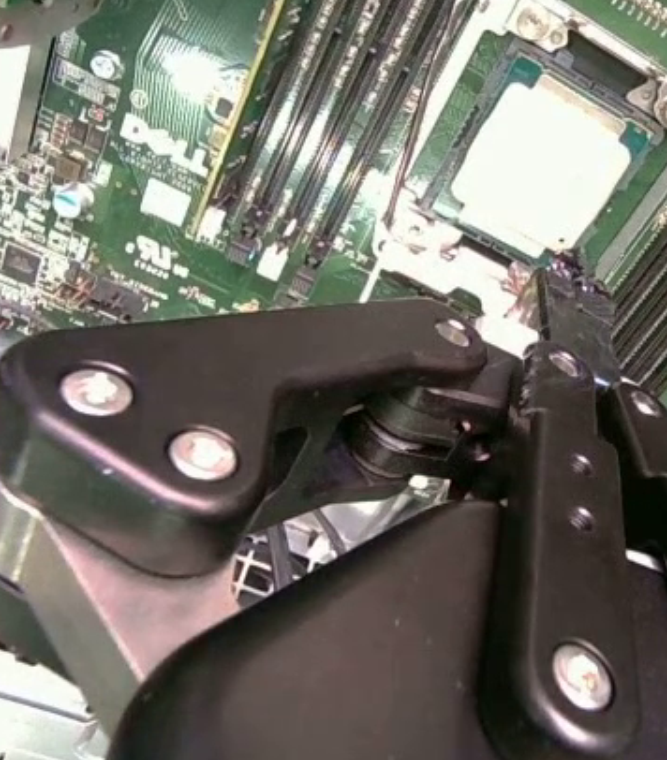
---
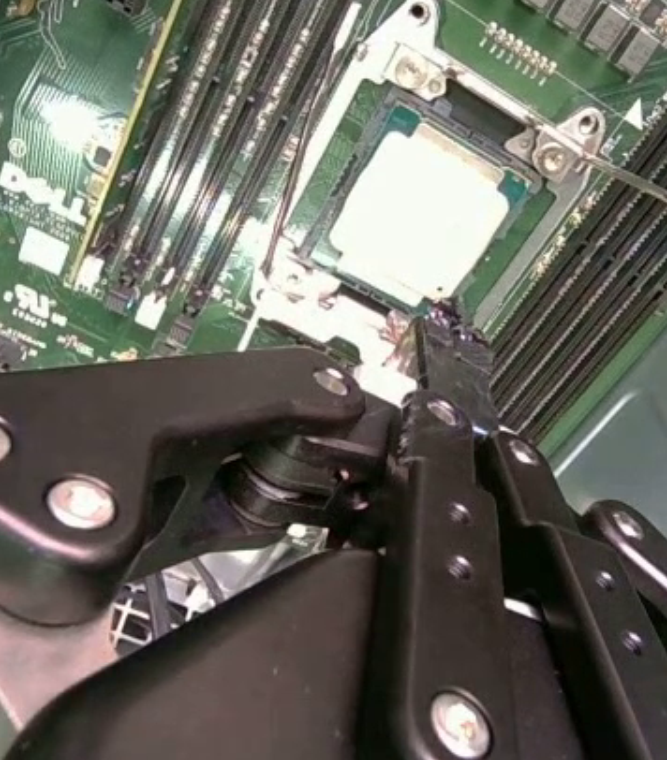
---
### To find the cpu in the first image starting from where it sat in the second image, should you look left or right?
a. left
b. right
b

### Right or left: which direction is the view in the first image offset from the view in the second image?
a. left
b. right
a

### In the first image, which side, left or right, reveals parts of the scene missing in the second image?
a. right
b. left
b

